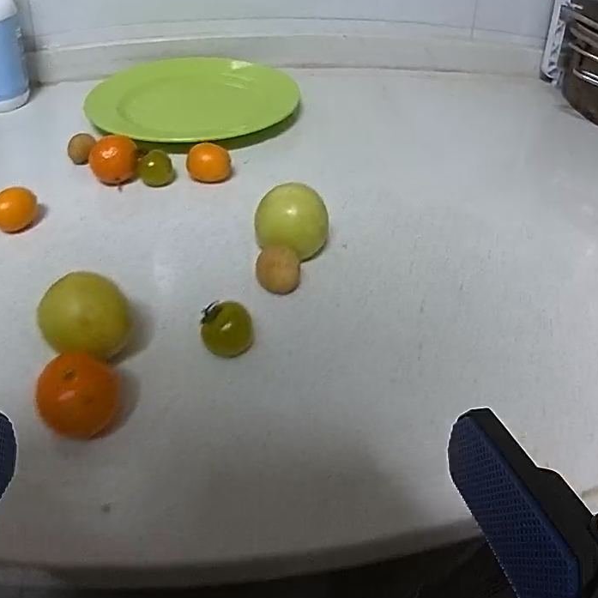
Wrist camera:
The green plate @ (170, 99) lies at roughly 0.563 meters from the camera.
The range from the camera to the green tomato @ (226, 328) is 0.281 meters.
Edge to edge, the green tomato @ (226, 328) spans 0.028 meters.
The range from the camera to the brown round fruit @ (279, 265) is 0.321 meters.
